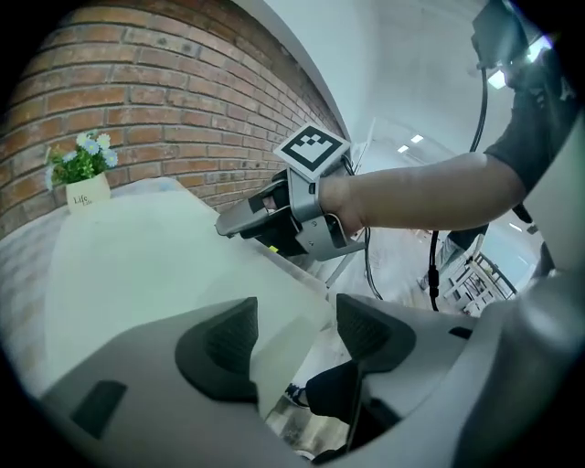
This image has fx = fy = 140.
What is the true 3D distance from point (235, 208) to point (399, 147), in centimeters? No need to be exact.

About 648 cm, straight-line.

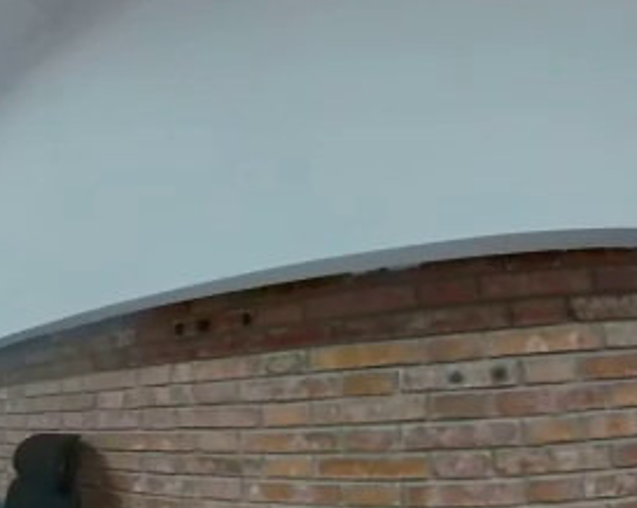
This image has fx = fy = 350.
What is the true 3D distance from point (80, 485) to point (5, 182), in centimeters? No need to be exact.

About 118 cm, straight-line.

